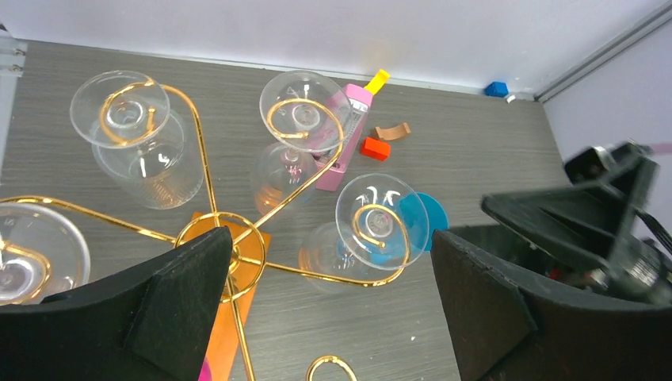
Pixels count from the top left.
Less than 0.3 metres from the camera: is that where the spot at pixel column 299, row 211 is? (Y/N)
N
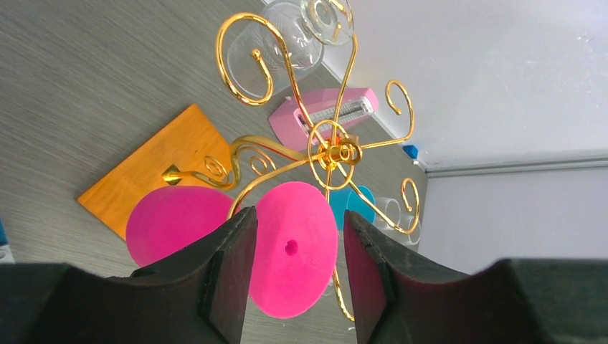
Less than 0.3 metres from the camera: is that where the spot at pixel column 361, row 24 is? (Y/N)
N
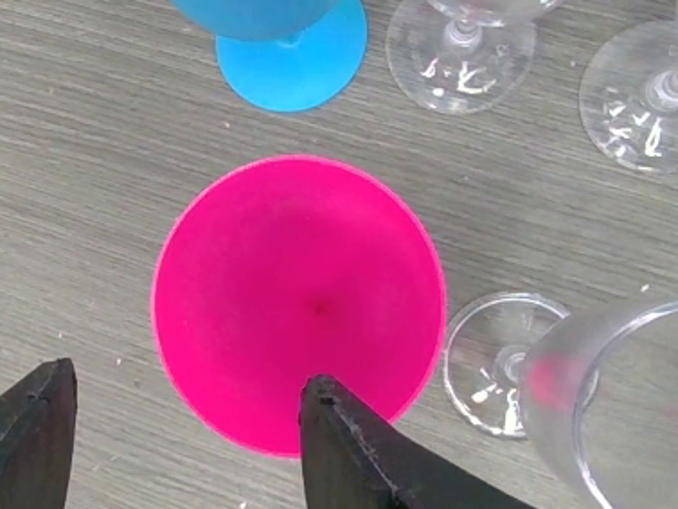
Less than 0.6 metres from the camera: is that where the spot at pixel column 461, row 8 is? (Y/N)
Y
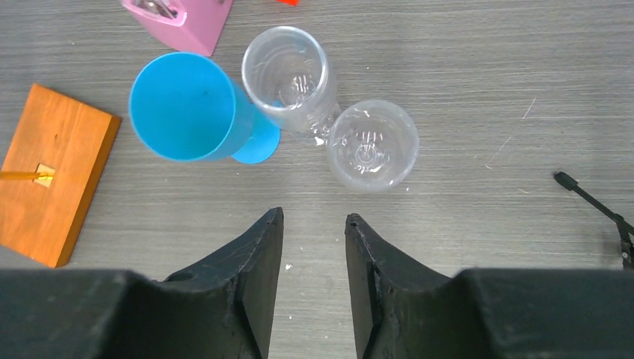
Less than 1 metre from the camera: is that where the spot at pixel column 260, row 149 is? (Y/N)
Y
